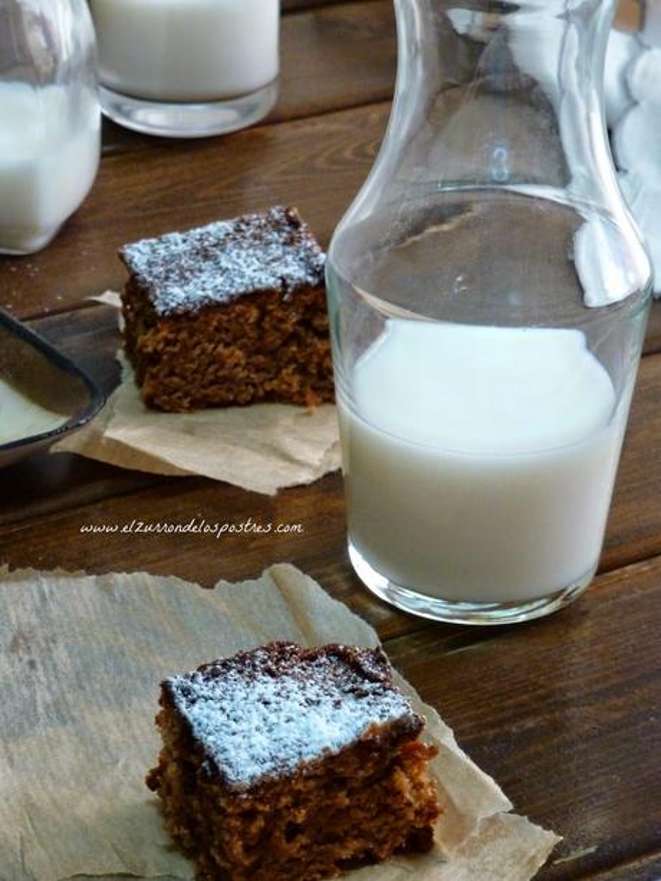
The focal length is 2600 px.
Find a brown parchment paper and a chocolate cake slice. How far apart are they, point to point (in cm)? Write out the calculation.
Brown parchment paper: at (210, 439), depth: about 78.0 cm
Chocolate cake slice: at (229, 315), depth: about 78.1 cm
Difference across the image: about 3.8 cm
Depth difference = 78.1 - 78.0 = 0.1 cm
Distance = sqrt(difference across the image^2 + depth difference^2) = sqrt(3.8^2 + 0.1^2) = 3.8 cm
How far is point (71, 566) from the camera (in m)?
0.726
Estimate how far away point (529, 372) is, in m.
0.674
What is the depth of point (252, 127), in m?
0.955
